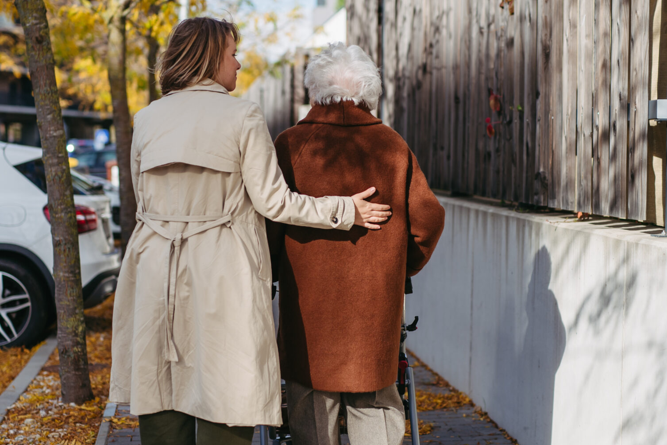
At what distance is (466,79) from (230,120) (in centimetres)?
348

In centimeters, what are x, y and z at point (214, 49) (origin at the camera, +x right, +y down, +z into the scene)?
(-46, -67, 374)

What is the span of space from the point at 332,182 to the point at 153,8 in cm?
1014

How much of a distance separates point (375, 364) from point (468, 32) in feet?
11.5

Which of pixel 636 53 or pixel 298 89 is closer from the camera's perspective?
pixel 636 53

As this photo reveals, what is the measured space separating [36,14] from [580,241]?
3600mm

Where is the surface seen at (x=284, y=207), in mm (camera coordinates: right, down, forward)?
(-185, -57, 3632)

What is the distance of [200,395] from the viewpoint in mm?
3647

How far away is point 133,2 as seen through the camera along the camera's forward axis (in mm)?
11833

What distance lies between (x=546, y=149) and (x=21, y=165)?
4801 millimetres

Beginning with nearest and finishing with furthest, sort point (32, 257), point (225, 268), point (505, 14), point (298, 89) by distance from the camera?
point (225, 268) < point (505, 14) < point (32, 257) < point (298, 89)

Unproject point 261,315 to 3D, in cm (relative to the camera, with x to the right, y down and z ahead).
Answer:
(-27, 35, 364)

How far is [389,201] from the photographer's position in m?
3.90

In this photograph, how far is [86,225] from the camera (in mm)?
8165

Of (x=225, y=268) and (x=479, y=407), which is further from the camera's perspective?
(x=479, y=407)

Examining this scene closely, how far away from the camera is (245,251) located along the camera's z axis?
3.65 metres

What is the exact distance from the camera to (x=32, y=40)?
5957 mm

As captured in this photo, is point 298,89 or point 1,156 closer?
point 1,156

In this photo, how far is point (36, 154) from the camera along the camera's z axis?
827 cm

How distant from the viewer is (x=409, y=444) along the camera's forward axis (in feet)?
17.4

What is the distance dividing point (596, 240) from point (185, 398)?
1882 mm

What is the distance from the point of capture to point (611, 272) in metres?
4.03

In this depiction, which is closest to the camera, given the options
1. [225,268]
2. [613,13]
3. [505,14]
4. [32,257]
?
[225,268]
